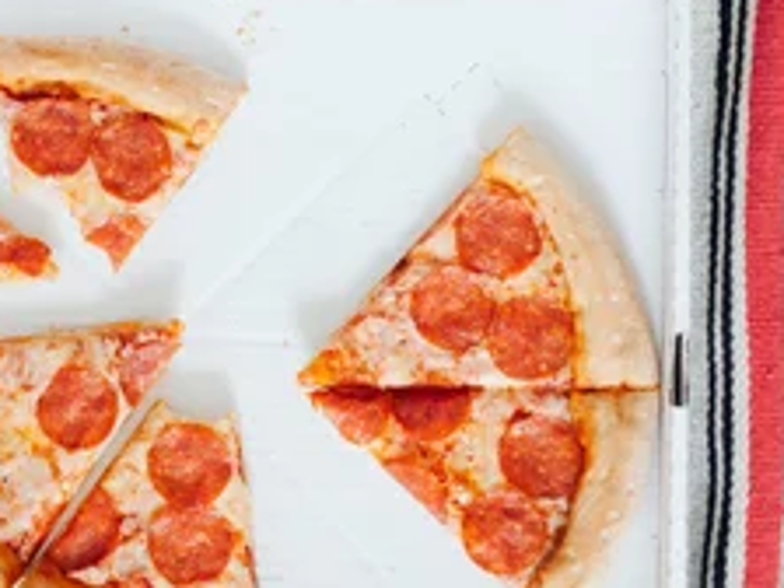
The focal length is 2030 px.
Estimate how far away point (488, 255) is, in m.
1.165
